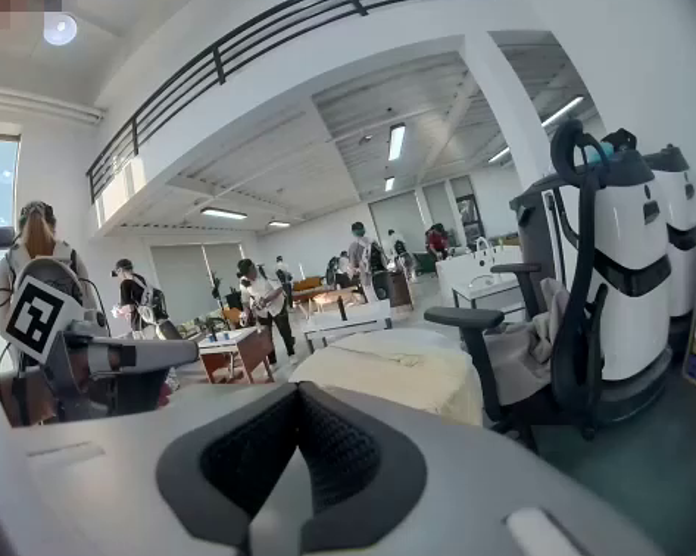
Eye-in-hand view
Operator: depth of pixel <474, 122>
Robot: 3.36 m
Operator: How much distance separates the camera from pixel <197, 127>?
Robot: 1.56 m
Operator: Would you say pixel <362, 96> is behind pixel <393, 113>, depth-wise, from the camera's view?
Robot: no
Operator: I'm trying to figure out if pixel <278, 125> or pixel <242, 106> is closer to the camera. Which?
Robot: pixel <242, 106>
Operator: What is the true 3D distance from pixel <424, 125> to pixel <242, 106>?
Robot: 2.94 m
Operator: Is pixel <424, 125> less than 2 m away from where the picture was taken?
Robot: no
